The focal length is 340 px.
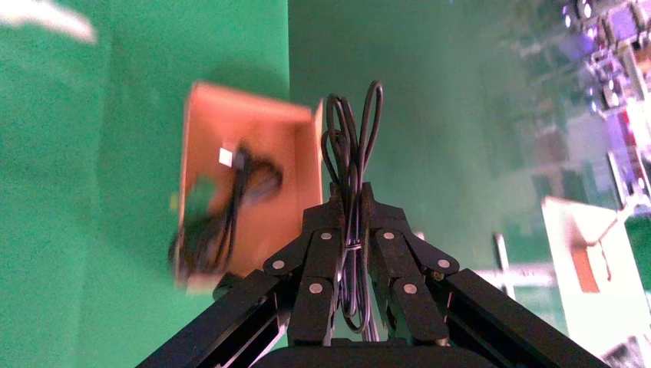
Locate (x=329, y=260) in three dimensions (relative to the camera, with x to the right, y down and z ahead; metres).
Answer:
(0.001, 0.022, 0.102)

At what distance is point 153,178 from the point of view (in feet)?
1.294

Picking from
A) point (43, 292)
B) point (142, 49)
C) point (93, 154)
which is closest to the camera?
point (43, 292)

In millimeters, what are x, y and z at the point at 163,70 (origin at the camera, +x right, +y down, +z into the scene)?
(-211, -151, 427)

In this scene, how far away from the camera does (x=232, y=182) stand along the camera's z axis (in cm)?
44.3

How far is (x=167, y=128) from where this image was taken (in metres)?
0.416

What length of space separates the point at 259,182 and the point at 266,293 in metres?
0.385

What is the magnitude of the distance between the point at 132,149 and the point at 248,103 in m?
0.153

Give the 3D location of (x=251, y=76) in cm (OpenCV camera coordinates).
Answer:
(-11.5, -16.9, 50.5)

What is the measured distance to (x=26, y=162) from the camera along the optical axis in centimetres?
32.8

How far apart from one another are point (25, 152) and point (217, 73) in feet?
0.787

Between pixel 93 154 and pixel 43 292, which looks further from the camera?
pixel 93 154

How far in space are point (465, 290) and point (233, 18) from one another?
537 mm

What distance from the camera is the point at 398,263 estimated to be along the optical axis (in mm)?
98

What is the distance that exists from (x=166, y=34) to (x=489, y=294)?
492mm

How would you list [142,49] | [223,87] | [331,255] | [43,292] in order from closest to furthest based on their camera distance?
1. [331,255]
2. [43,292]
3. [142,49]
4. [223,87]

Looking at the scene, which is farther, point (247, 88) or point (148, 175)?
point (247, 88)

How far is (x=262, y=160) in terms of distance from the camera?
18.77 inches

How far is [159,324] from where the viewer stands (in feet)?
1.199

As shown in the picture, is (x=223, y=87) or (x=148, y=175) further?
(x=223, y=87)

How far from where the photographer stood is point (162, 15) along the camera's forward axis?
0.440m

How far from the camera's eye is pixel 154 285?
0.371 meters

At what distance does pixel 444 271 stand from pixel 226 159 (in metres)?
0.393
